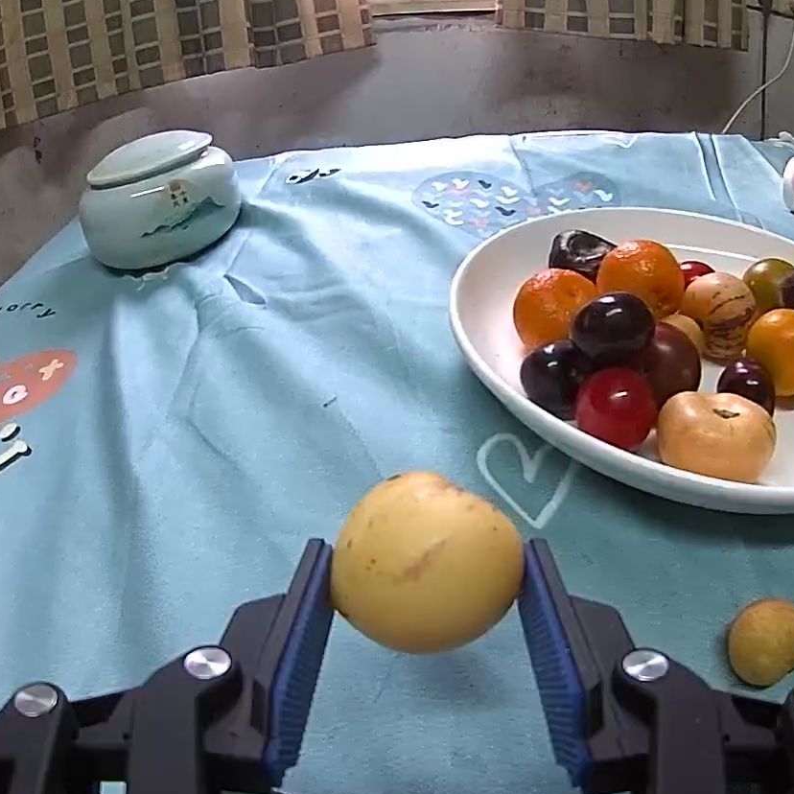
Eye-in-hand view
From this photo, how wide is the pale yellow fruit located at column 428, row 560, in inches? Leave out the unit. 1.4
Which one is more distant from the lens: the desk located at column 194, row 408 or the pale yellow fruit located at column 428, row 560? desk
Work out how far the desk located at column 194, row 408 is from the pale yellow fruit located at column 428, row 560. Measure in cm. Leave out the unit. 20.6
